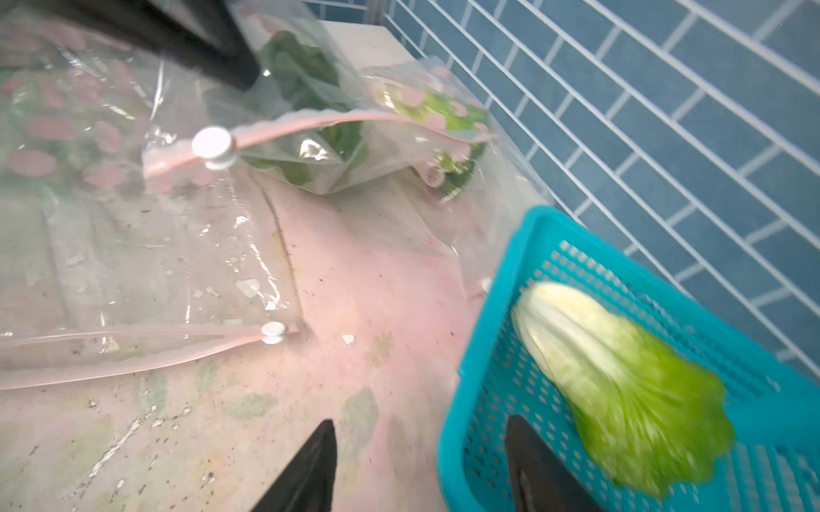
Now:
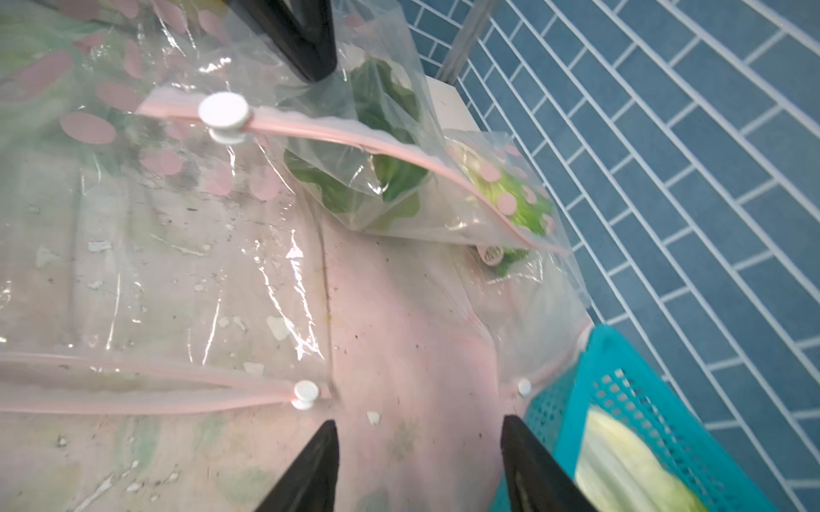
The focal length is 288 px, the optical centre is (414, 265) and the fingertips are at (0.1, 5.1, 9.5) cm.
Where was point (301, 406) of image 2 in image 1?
[273, 341]
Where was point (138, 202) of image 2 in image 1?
[97, 217]
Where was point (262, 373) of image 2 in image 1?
[242, 324]
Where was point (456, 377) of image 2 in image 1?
[423, 293]
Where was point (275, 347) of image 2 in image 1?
[249, 304]
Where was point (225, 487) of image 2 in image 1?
[231, 410]
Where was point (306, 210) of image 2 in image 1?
[251, 186]
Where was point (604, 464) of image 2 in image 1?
[554, 322]
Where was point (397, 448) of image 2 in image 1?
[375, 357]
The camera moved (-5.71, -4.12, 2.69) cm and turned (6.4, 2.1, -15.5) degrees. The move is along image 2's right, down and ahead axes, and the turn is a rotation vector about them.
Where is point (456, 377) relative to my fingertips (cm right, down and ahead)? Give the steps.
Same point in image 1: (423, 293)
Lens distortion: small
Without the rotation = (423, 293) rotated by (-6.4, -2.1, 15.5) degrees = (400, 326)
Shift in x = 400 - 456 = -56 px
Pixels from centre = 400 - 414 = -14 px
Depth = (focal length * move right - pixels from centre * move ahead) / shift = (288 * (-5.71) - (-14) * 2.69) / (-56) = (-1644.48 - (-37.66)) / (-56) = -1606.82 / (-56) = 28.7 cm
Right of the camera: about 4.2 cm
Down from the camera: about 10.4 cm
Offset = (right, down, depth) - fingertips = (4.2, 10.4, 28.7) - (0.1, 5.1, 9.5) = (4.1, 5.3, 19.2) cm
Between the fingers? no
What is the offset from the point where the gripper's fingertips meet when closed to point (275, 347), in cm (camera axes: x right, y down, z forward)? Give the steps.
Same point in image 1: (249, 304)
Lens distortion: small
Without the rotation = (249, 304) rotated by (-6.4, -2.1, 15.5) degrees = (223, 289)
Shift in y = 289 - 347 = -58 px
Pixels from centre = 289 - 265 = 24 px
Depth = (focal length * move down - pixels from centre * move ahead) / shift = (288 * (-4.12) - 24 * 2.69) / (-58) = (-1186.56 - 64.56) / (-58) = -1251.12 / (-58) = 21.6 cm
Right of the camera: about -10.4 cm
Down from the camera: about 5.8 cm
Offset = (right, down, depth) - fingertips = (-10.4, 5.8, 21.6) - (0.1, 5.1, 9.5) = (-10.5, 0.7, 12.1) cm
Between the fingers? no
